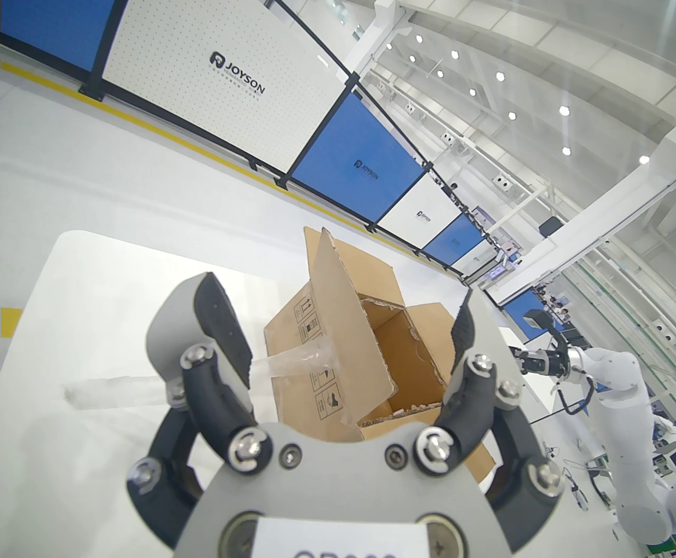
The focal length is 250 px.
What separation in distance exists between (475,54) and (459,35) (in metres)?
0.562

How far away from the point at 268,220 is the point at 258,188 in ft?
1.304

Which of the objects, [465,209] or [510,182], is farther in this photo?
[510,182]

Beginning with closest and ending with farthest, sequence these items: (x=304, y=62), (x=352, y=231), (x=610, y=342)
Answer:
(x=304, y=62), (x=352, y=231), (x=610, y=342)

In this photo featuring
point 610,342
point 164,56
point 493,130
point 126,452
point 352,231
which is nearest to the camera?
point 126,452

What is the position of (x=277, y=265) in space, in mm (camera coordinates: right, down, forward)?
(-440, -91, 1682)

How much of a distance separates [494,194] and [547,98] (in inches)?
83.69

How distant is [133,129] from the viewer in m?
1.581

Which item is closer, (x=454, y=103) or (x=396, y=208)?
(x=396, y=208)

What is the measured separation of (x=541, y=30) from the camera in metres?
4.082

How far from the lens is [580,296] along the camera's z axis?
542.9 cm

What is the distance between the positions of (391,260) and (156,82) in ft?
8.984

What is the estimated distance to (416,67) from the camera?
6427 mm

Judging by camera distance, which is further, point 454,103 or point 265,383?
point 454,103

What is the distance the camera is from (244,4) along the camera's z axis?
1463 mm

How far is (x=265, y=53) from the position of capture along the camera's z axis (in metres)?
1.702

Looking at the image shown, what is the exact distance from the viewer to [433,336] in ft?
1.973

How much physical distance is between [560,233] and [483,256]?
1.398 m

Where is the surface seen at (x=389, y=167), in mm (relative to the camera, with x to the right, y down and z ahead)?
(502, -1222, 2755)

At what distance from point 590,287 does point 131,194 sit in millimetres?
7794

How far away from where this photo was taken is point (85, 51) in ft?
4.406

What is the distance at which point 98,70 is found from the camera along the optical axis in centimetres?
144.3

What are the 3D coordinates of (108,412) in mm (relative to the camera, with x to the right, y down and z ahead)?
(-274, 155, 275)
